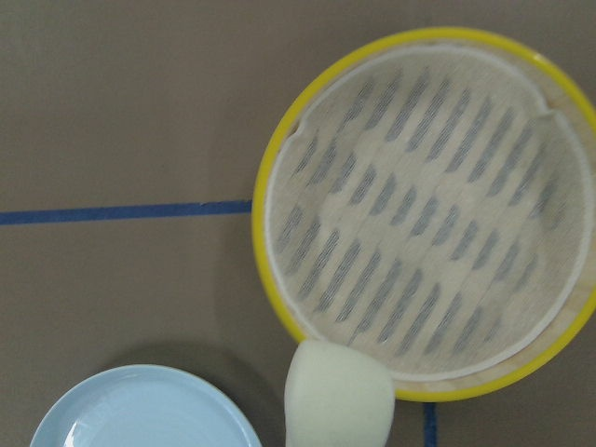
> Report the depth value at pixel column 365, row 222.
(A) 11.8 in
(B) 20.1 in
A
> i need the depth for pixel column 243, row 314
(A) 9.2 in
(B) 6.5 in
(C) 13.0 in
C
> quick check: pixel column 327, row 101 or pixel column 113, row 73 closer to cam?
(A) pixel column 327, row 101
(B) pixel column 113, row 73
A
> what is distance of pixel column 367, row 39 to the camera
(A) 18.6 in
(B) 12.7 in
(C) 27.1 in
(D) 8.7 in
B
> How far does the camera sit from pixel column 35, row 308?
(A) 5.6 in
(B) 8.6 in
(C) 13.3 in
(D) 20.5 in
C
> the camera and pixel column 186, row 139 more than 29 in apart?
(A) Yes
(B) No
B
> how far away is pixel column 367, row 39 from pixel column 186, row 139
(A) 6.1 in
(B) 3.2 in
A
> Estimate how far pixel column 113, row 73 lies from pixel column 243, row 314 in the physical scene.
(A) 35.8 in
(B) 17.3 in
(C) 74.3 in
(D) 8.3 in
D
